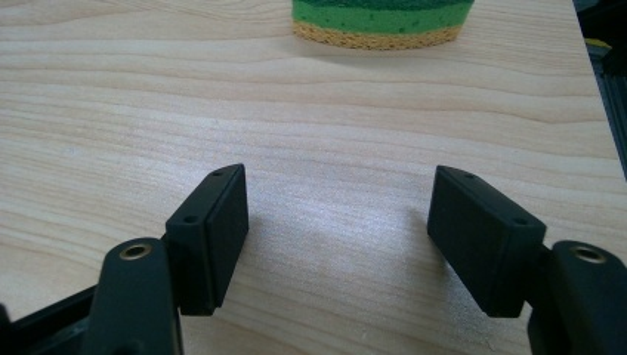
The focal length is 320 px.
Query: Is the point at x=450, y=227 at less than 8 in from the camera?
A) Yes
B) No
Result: A
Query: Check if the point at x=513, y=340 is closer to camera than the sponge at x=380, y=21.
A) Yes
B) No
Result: A
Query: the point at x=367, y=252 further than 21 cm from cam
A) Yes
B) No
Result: B
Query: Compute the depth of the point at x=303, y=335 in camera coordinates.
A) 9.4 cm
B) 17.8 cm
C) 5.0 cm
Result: A
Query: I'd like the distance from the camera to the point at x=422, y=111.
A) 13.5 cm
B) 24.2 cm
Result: A
